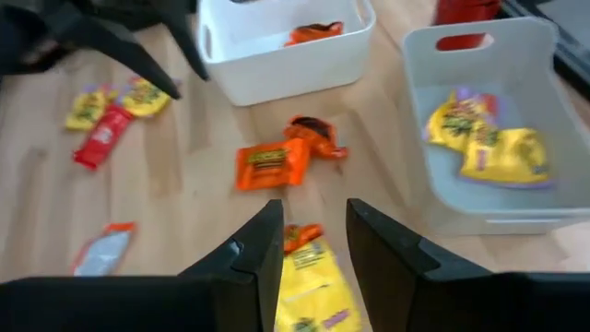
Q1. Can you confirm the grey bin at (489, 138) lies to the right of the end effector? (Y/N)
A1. Y

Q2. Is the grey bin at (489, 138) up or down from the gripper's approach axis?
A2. down

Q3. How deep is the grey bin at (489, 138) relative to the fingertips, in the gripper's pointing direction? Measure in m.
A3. 0.190 m

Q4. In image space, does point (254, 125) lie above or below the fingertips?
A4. above

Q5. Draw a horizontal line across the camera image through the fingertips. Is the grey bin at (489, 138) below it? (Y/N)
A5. N

